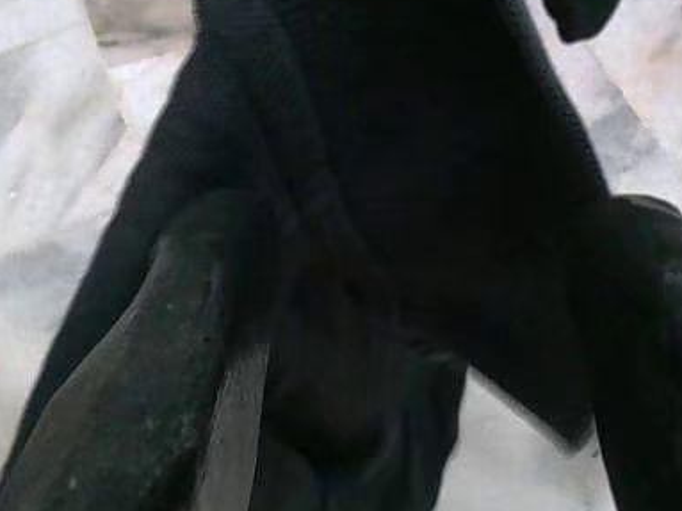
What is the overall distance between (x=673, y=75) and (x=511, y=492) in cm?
59.2

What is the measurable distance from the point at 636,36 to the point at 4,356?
909 millimetres

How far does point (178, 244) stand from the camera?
7.8 cm

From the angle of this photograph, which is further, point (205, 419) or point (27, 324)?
point (27, 324)

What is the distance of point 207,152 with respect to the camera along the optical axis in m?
0.098

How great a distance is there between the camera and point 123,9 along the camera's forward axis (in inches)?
40.24

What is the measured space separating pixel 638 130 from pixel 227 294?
3.095 feet

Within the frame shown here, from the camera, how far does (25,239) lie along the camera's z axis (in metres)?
0.896

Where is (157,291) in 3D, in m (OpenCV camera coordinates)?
(-0.018, 0.003, 0.070)

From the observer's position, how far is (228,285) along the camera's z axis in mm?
73

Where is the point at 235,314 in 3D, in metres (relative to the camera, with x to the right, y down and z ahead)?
(-0.010, 0.006, 0.071)

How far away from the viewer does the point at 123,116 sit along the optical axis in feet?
3.134

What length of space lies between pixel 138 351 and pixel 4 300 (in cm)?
89.1

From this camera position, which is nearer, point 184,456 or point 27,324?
point 184,456

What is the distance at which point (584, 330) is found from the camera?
87 mm

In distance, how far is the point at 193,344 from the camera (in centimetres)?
6.4

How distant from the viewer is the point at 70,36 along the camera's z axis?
1.009 meters

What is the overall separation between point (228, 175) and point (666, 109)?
0.952m

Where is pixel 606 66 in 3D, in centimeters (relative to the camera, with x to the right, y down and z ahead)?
(36.3, -25.7, 94.7)

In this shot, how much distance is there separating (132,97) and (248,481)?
958 mm
